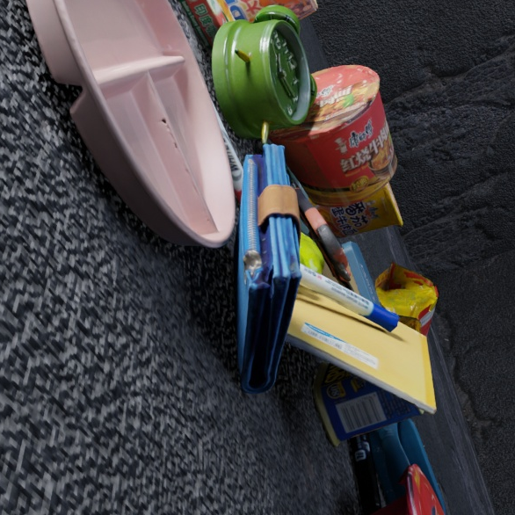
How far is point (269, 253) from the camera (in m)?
0.499
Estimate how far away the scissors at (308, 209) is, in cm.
80.5
